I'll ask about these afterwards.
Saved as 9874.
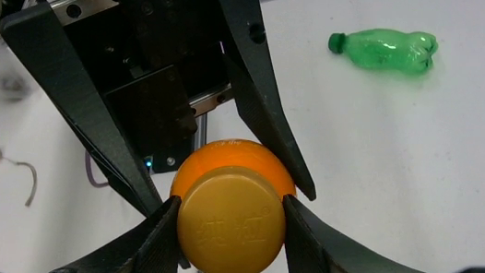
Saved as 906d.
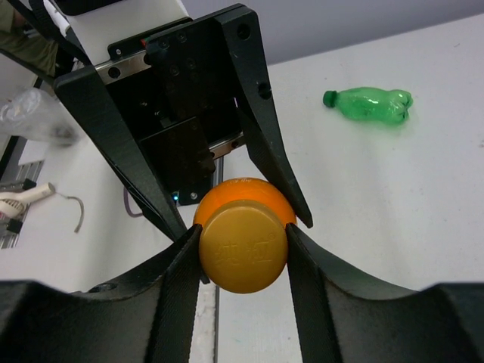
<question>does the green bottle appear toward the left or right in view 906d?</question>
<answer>Right.</answer>
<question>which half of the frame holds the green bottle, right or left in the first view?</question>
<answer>Right.</answer>
